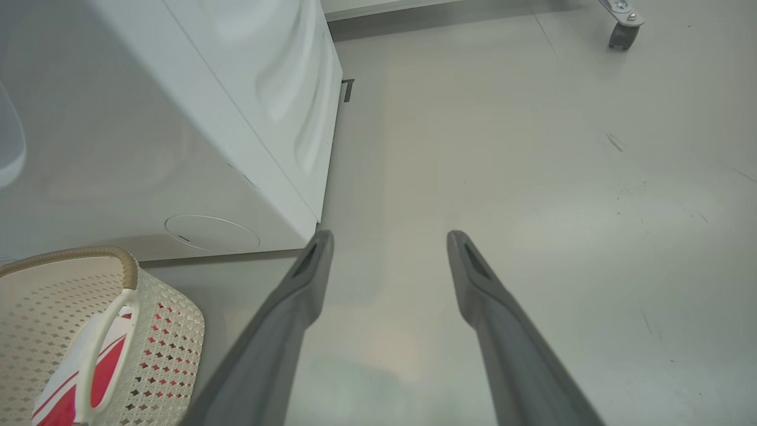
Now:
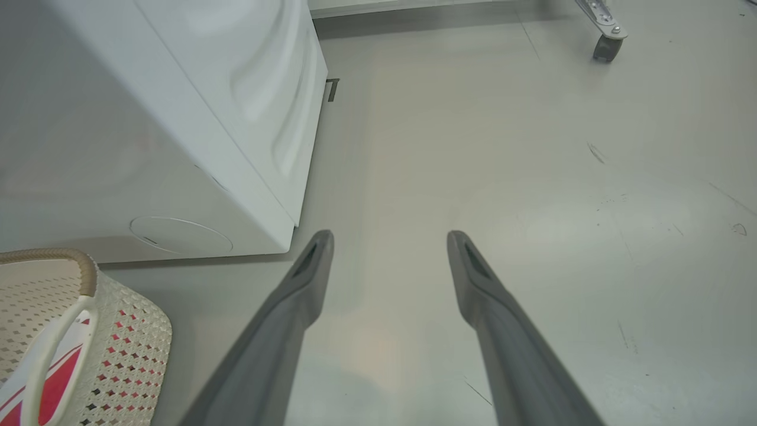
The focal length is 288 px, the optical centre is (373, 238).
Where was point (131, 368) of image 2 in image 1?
[169, 357]
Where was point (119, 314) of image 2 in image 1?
[157, 307]
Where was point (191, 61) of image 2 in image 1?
[223, 67]
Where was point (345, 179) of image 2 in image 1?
[364, 176]
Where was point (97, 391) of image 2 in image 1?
[140, 378]
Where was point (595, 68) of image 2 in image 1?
[611, 57]
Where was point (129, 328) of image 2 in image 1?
[167, 319]
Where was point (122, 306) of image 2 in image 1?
[160, 299]
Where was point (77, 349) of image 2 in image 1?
[122, 338]
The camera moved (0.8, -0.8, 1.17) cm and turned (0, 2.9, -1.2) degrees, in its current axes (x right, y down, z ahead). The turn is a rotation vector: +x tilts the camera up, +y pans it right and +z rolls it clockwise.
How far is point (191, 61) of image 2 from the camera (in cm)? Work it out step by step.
Same point in image 1: (223, 67)
Lens distortion: small
With the camera's turn undone = (223, 67) rotated by (0, -2.9, 1.2) degrees = (208, 59)
Parallax in x = 208 − 191 = 17 px
Pixels from centre = 208 − 373 = -165 px
Depth = (focal length × move right − pixels from centre × move ahead) ÷ parallax = (288 × 0.8 − (-165) × 1.17) ÷ 17 = (230.4 − (-193.05)) ÷ 17 = 423.45 ÷ 17 = 24.9 cm
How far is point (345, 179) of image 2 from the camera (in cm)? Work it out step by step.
Same point in image 1: (364, 176)
Lens distortion: small
With the camera's turn undone = (364, 176) rotated by (0, -2.9, 1.2) degrees = (351, 176)
Parallax in x = 351 − 345 = 6 px, too small to triangulate
Depth by eye ≈ 51.5 cm
